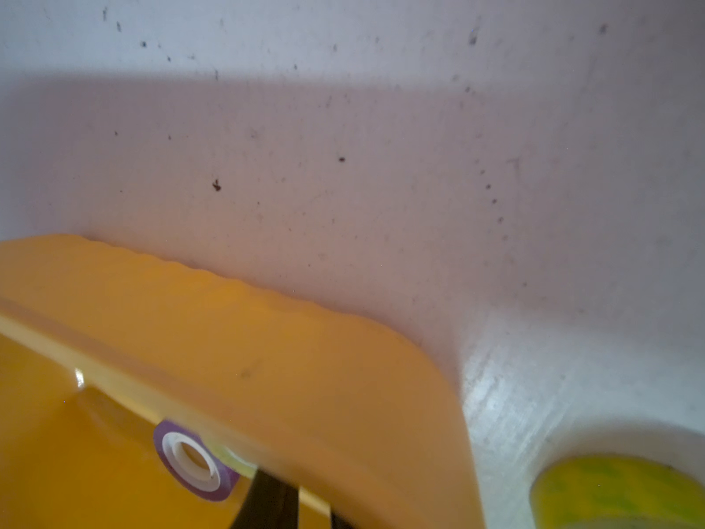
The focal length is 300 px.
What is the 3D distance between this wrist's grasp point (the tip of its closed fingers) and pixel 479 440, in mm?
56

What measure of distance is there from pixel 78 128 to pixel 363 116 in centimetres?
13.2

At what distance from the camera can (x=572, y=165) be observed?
0.256 ft

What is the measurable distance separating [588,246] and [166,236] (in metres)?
0.15

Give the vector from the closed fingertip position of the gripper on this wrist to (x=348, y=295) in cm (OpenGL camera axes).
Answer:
(0.7, 4.0, -1.2)

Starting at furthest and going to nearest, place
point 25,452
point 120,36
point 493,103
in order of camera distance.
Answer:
point 25,452, point 120,36, point 493,103

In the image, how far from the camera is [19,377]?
0.515ft

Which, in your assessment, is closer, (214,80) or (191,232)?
(214,80)

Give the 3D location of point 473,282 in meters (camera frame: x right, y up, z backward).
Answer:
(0.036, -0.005, -0.093)

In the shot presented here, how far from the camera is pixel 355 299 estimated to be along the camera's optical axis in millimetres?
106

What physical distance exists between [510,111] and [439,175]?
0.068 feet

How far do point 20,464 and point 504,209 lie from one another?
0.28 metres

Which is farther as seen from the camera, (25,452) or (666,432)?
(25,452)

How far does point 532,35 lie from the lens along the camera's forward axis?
0.07m

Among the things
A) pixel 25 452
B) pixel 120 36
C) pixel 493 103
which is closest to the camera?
pixel 493 103

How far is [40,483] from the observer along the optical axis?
15.9 cm

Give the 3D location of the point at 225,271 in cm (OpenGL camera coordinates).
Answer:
(-5.4, -0.3, -12.0)

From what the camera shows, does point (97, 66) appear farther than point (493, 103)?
Yes

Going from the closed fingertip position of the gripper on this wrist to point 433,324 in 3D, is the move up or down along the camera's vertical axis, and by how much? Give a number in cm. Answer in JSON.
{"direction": "up", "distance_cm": 3.2}

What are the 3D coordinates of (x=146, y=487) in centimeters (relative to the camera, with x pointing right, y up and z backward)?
(-13.0, -13.0, -17.3)

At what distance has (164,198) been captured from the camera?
11.8 cm

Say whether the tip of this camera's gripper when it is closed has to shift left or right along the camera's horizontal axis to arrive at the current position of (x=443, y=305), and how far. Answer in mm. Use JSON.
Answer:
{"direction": "right", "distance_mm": 38}

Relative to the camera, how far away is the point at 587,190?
3.11 inches

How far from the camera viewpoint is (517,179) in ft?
0.27

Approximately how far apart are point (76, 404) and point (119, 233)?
140 millimetres

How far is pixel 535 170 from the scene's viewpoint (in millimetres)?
80
